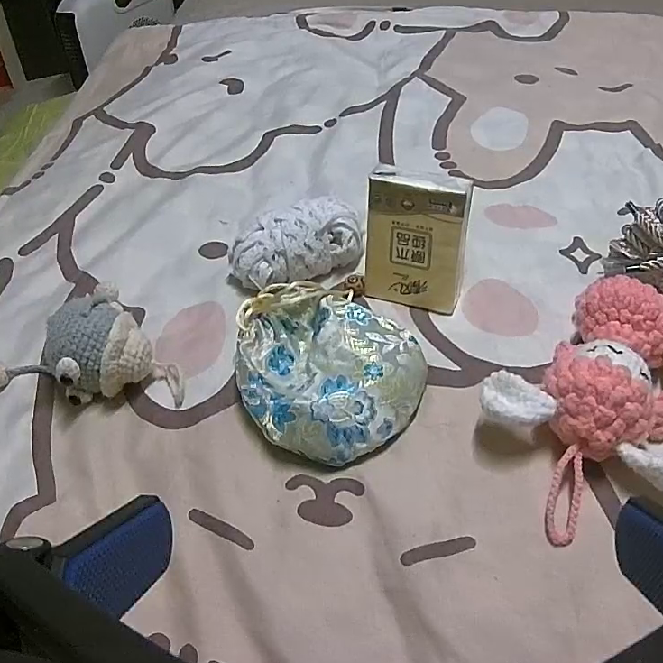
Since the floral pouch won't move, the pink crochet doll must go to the left in the image to meet it.
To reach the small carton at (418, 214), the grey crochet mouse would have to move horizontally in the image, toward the right.
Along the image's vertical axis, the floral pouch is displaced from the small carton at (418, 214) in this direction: down.
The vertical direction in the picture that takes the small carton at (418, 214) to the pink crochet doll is down.
